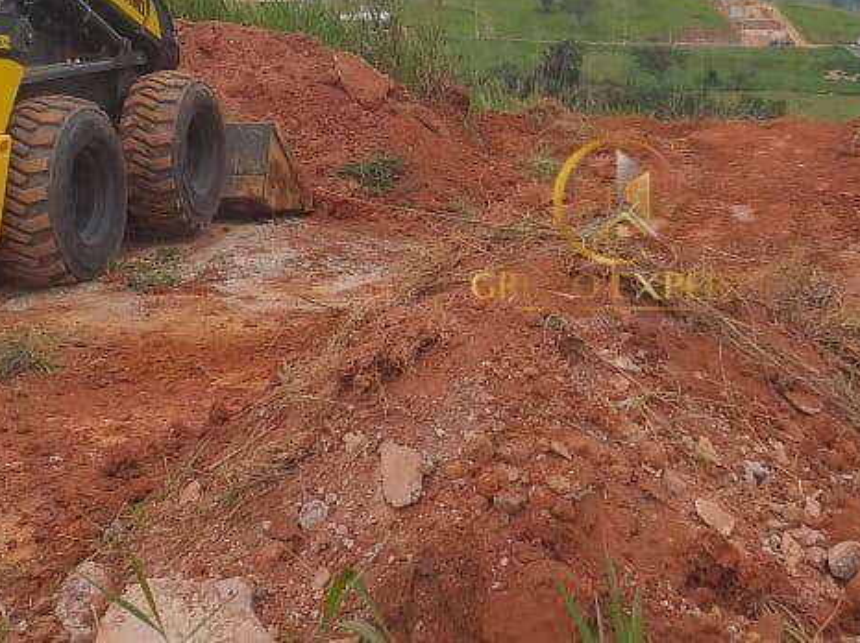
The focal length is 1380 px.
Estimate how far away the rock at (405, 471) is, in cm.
301.8
